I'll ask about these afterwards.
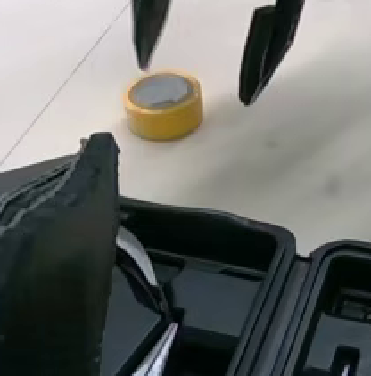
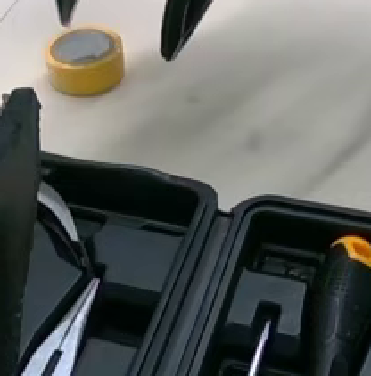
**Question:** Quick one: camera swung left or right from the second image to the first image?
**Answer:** Left

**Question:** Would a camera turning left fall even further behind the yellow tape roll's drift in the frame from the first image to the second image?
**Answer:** No

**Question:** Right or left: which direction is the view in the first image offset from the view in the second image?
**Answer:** Left

